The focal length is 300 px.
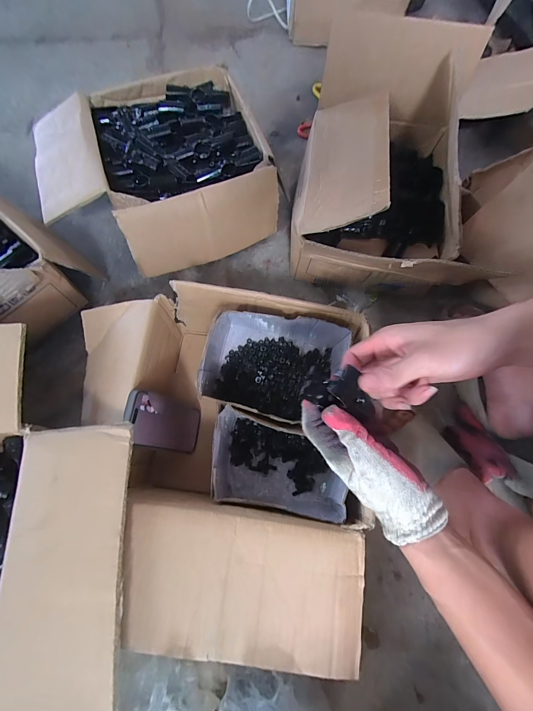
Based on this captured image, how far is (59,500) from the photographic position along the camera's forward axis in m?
0.332

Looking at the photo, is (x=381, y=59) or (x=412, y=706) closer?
(x=412, y=706)

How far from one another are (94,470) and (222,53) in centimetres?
120.1

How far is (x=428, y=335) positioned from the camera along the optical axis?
10.43 inches

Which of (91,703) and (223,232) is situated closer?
(91,703)

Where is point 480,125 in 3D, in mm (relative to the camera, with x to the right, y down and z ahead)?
(545, -587, 760)

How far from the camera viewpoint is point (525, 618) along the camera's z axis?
0.234 meters

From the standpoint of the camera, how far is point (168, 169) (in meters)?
0.571

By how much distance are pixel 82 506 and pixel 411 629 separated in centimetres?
47.0

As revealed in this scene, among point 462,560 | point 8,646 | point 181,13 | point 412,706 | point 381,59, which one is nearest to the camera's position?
point 462,560

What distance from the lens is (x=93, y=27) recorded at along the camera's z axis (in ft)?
3.189

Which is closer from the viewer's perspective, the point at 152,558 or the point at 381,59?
the point at 152,558

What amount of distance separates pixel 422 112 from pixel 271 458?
28.08 inches

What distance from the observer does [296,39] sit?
952mm

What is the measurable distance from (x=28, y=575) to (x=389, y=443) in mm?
406

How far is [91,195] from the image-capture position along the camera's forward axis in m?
0.510

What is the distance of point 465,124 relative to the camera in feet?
2.480

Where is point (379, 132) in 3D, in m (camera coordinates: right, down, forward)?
(0.201, -0.399, 0.533)

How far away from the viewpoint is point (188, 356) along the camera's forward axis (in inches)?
21.59

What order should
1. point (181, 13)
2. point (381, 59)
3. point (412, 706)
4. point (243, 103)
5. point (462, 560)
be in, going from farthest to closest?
point (181, 13)
point (243, 103)
point (381, 59)
point (412, 706)
point (462, 560)

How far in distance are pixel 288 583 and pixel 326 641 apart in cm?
6.4

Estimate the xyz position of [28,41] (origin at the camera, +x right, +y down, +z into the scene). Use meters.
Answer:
(-0.675, -0.891, 0.847)

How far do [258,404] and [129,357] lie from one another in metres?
0.204
